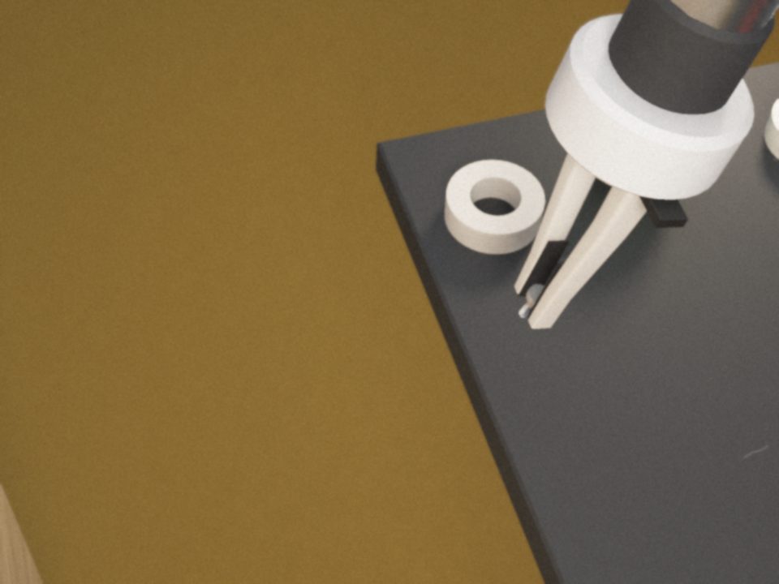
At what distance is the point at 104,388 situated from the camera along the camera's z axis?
1691 mm

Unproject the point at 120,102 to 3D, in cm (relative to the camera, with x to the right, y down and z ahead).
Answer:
(-42.2, -29.7, 201.2)

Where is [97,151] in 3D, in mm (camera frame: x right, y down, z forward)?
(-443, -214, 1948)

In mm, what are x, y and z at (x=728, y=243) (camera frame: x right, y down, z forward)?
(210, -30, 796)

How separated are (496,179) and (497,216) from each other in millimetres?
32

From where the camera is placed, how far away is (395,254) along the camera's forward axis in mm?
1847

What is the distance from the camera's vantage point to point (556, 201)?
0.618m

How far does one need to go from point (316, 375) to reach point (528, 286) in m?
1.081

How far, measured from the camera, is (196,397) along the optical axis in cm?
168.8

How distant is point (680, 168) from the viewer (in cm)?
52.6

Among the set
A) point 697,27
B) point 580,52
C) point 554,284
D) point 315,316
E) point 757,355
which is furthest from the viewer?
point 315,316

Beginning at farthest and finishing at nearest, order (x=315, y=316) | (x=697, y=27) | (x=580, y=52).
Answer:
1. (x=315, y=316)
2. (x=580, y=52)
3. (x=697, y=27)

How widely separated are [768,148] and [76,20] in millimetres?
1530

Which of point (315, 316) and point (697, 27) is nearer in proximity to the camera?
point (697, 27)

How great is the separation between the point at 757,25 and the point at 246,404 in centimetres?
125.9

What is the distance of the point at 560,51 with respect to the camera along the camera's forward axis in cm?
212.0

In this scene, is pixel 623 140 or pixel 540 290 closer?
pixel 623 140

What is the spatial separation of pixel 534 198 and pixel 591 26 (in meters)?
0.247

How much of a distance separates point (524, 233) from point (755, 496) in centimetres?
20.5

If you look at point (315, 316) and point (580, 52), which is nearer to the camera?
point (580, 52)

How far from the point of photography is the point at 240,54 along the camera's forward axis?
2.088 metres

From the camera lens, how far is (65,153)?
1.942 meters

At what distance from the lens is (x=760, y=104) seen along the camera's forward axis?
87.3 cm
